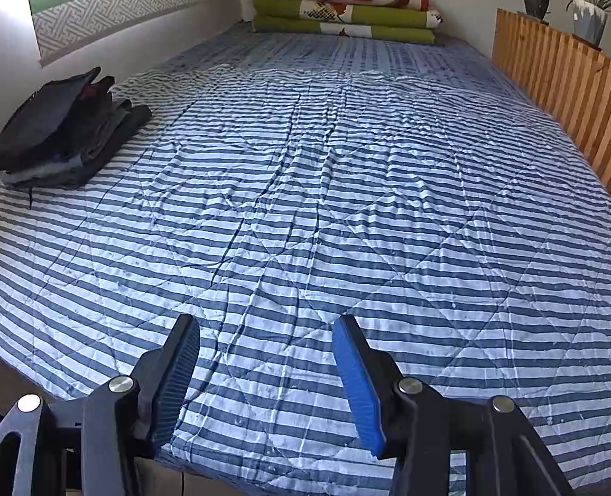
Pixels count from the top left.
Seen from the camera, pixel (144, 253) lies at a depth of 14 in.
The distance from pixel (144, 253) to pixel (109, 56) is 33 in.
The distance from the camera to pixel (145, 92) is 30 in.
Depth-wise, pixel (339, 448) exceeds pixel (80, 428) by 6 in.
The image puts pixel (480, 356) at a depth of 11 in.
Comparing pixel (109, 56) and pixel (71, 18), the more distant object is pixel (109, 56).
